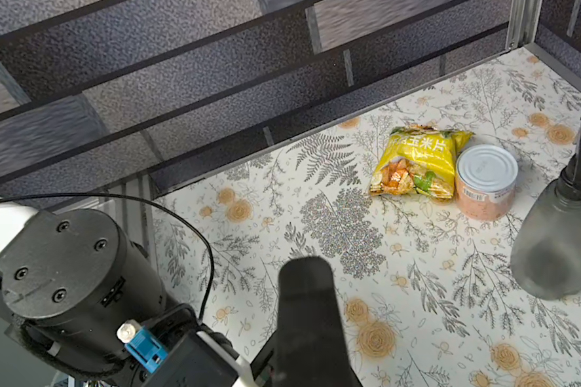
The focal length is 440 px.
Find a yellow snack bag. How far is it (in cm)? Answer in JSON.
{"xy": [418, 156], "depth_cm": 61.7}
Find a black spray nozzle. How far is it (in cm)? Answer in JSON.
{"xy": [576, 183], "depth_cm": 41.2}
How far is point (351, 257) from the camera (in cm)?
59.0
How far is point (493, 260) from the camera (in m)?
0.553
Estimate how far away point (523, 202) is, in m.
0.594
